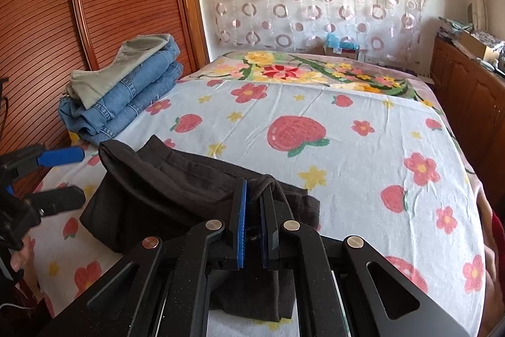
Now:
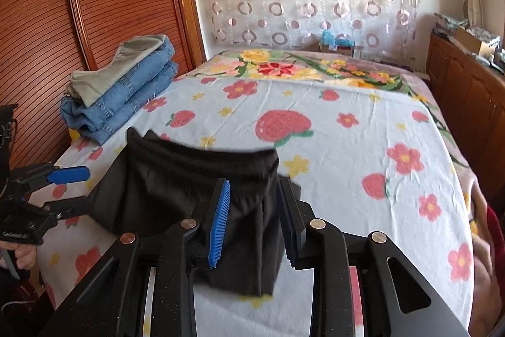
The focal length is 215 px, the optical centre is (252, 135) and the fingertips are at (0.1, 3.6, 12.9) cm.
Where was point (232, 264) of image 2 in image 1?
[248, 290]
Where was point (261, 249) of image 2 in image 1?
[277, 275]
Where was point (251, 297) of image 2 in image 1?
[267, 321]
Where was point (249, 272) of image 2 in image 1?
[266, 300]
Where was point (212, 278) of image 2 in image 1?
[225, 305]
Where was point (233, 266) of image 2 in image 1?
[249, 292]
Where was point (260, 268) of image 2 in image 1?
[277, 293]
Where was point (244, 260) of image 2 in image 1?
[261, 287]
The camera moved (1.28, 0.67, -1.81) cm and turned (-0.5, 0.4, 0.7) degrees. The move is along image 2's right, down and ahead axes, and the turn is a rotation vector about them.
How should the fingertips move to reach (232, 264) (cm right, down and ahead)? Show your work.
In image 1: (248, 290)
Lens distortion: too large to triangulate
Estimated depth: about 14.2 cm
Right of the camera: about -1.5 cm
Down from the camera: about 9.8 cm
Offset = (right, down, depth) - fingertips = (-1.5, 9.8, 14.2) - (0.1, 3.6, 12.9) = (-1.6, 6.2, 1.3) cm
Between the fingers? no
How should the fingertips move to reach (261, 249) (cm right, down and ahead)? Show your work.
In image 1: (277, 275)
Lens distortion: too large to triangulate
Estimated depth: about 14.5 cm
Right of the camera: about 0.7 cm
Down from the camera: about 8.6 cm
Offset = (right, down, depth) - fingertips = (0.7, 8.6, 14.5) - (0.1, 3.6, 12.9) = (0.6, 5.0, 1.6) cm
Between the fingers? no
